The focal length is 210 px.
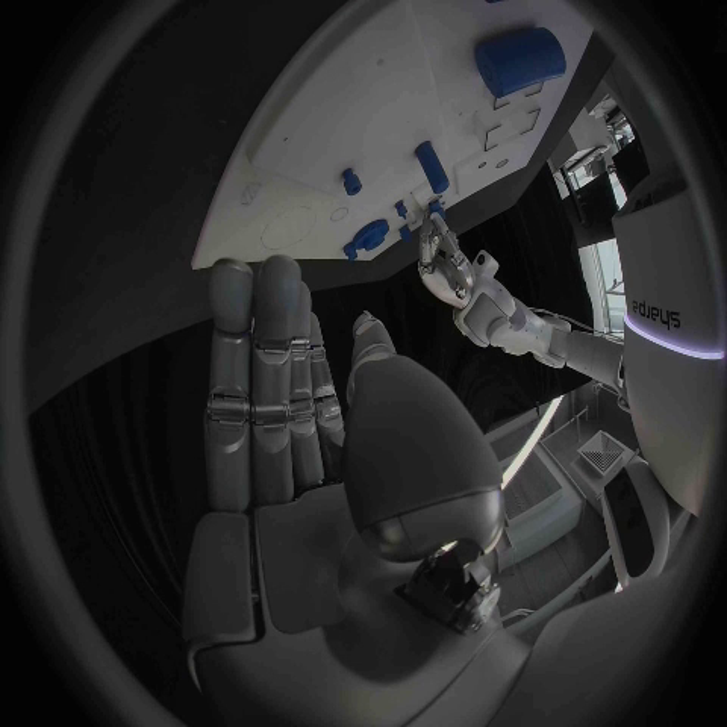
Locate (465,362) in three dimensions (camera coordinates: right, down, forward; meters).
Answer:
(0.776, 0.003, 1.357)

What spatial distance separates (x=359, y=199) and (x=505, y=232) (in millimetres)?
1630

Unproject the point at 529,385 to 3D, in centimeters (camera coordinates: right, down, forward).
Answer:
(133.3, 14.5, 125.6)

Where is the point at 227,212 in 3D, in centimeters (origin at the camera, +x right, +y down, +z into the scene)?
(-10.0, -9.2, 12.1)

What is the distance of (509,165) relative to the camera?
22.0 cm

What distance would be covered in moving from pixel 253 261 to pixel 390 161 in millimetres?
169

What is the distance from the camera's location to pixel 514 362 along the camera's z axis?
127.0 centimetres

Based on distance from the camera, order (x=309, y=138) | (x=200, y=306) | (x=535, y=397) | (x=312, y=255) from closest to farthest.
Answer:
(x=309, y=138)
(x=200, y=306)
(x=312, y=255)
(x=535, y=397)

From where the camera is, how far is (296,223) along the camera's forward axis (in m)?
0.188

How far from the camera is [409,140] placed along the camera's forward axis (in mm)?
123

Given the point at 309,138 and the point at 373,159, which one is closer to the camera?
the point at 309,138

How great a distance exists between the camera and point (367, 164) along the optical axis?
135mm

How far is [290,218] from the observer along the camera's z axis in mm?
175

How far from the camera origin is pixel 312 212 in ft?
0.612

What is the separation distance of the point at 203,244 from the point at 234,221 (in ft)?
0.103

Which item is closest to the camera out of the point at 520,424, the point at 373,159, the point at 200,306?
the point at 373,159

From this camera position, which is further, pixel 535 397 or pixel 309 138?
pixel 535 397

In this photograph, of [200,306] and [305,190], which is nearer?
[305,190]

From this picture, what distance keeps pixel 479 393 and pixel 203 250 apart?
1.681 m

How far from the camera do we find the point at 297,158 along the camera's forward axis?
0.326 feet

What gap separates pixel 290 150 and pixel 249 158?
0.082 ft

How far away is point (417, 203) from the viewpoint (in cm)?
27.7

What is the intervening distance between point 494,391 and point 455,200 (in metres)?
1.437
